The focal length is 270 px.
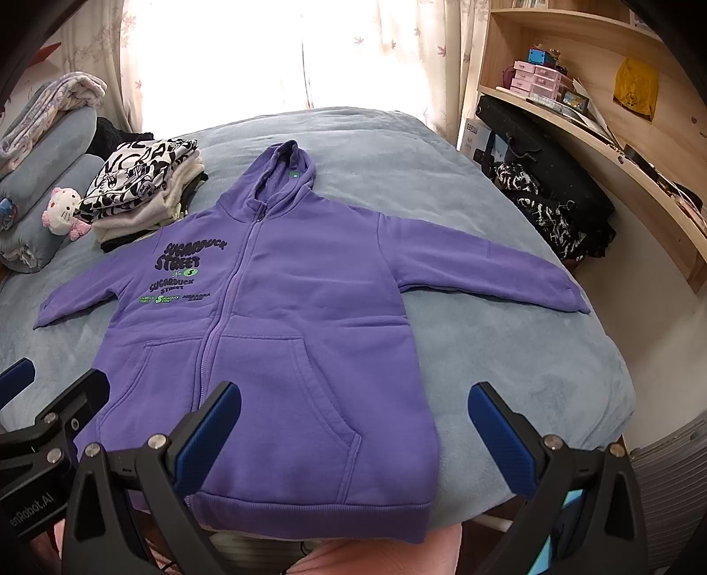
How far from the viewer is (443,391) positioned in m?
0.28

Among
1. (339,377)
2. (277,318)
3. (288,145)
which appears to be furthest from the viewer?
(288,145)

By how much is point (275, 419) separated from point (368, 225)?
1.162 feet

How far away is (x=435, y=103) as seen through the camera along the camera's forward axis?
1.00 metres

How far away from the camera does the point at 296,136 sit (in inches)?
30.81

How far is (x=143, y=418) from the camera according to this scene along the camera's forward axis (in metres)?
0.22

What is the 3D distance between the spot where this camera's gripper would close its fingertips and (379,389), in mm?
144

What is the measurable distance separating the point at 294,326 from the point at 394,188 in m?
0.42

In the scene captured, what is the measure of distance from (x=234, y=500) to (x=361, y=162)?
2.413ft

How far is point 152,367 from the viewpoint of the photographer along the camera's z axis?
26.4 cm

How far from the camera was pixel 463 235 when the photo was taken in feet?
1.50

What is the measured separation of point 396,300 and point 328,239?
0.532 feet

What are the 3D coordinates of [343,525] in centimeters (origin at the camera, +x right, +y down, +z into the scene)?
(-1.0, 18.9, 17.4)

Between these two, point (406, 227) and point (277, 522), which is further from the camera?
point (406, 227)

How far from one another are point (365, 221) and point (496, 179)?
765 millimetres

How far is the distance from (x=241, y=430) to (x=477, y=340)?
0.29 metres

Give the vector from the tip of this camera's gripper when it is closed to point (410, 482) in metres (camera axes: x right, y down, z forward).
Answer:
(0.046, 0.117, 0.064)

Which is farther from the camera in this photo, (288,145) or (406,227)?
(288,145)

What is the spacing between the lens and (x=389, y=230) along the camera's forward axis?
0.46 m

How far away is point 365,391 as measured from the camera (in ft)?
0.85

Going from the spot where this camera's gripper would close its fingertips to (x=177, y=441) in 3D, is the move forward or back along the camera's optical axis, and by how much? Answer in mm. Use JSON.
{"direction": "back", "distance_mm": 66}

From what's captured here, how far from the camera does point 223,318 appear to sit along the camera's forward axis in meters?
0.33

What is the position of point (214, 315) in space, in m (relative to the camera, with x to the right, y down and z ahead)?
(-0.188, 0.015, 0.329)

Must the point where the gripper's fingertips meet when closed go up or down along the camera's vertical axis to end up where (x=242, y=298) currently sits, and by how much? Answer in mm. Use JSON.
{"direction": "up", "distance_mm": 44}

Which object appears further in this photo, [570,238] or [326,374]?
[570,238]

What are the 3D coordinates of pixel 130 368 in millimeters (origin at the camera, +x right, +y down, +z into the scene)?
(-298, 85, 259)

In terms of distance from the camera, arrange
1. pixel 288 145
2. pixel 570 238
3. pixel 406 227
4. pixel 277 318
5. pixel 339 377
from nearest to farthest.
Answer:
pixel 339 377 → pixel 277 318 → pixel 406 227 → pixel 288 145 → pixel 570 238
